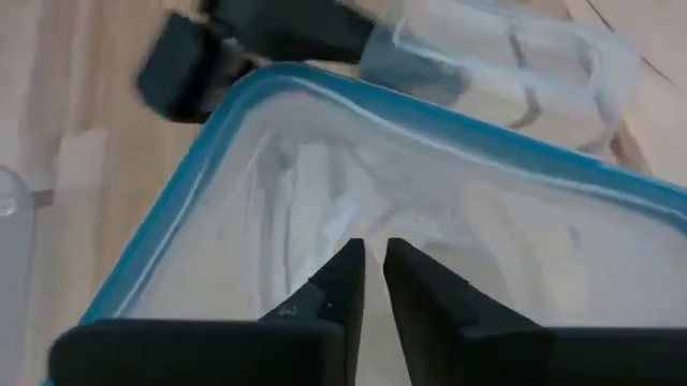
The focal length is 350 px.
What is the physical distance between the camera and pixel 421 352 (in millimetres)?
76

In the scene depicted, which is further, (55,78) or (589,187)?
(55,78)

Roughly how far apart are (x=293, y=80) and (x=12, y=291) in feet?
0.627

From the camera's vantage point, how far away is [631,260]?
0.421 ft

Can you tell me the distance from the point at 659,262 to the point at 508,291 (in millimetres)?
54

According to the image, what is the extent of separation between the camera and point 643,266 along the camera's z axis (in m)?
0.127

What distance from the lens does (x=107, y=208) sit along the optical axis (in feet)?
0.611

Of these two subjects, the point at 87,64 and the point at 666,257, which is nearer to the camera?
the point at 666,257

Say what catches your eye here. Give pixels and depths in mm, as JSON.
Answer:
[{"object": "lidded tub", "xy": [483, 214], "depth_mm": 145}]

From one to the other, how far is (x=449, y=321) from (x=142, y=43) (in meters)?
0.232

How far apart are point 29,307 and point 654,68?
1.042 feet

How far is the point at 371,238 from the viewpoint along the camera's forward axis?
5.95 inches

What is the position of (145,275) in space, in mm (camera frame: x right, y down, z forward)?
(-98, 38, 168)

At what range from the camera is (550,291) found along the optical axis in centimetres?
13.3

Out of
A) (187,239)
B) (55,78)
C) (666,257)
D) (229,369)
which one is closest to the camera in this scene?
(229,369)

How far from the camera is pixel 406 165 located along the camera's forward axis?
15.7 centimetres

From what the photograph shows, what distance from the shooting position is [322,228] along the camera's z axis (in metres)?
0.157

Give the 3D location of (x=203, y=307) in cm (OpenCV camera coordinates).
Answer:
(-6.6, 5.1, 16.0)
